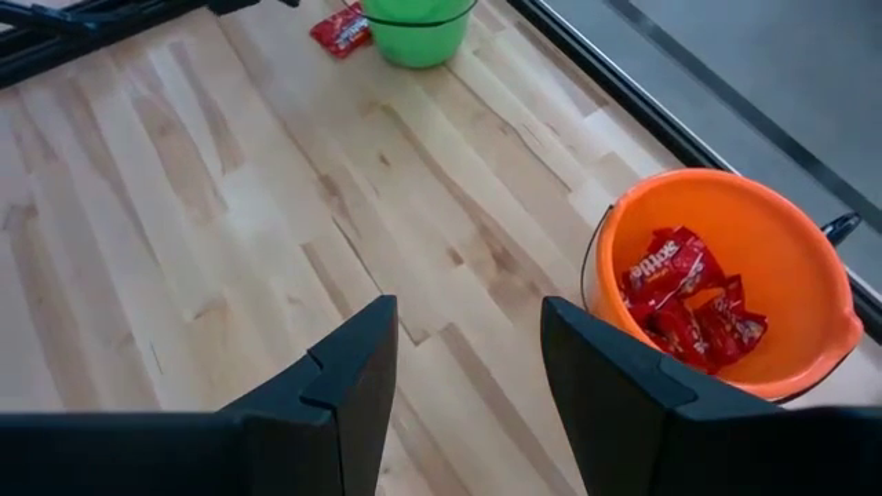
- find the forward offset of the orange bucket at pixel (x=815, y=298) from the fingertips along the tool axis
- For the fingertips to be even with the orange bucket at pixel (x=815, y=298), the arm must advance 0.186 m.
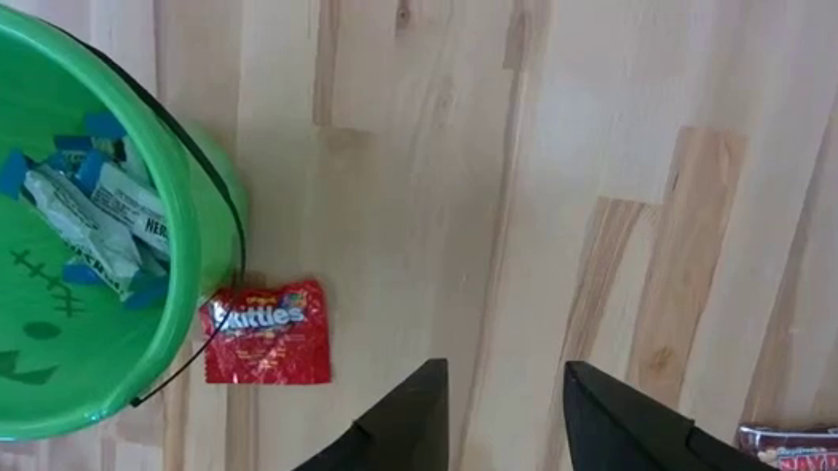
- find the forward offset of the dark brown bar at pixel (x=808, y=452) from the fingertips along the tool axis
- For the fingertips to be even with the dark brown bar at pixel (x=808, y=452), the arm must advance 0.185 m.
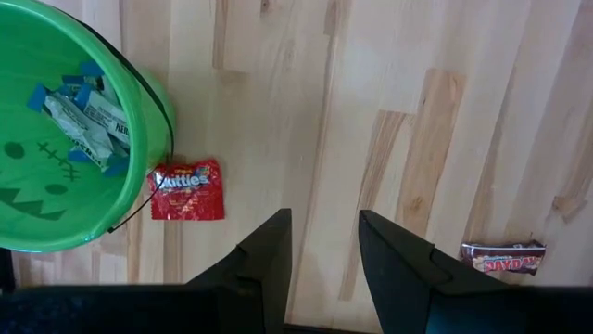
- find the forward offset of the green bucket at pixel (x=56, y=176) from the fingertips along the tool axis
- For the fingertips to be even with the green bucket at pixel (x=56, y=176), the arm must advance 0.159 m.
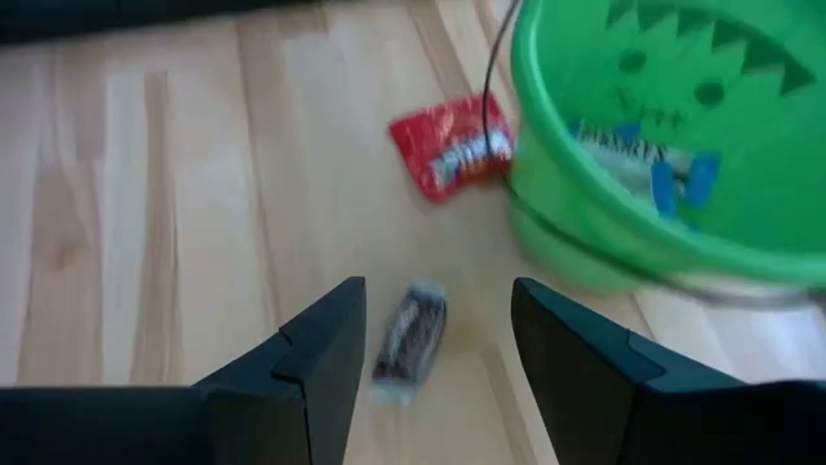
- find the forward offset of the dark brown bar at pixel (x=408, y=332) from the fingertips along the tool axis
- For the fingertips to be even with the dark brown bar at pixel (x=408, y=332), the arm must advance 0.100 m.
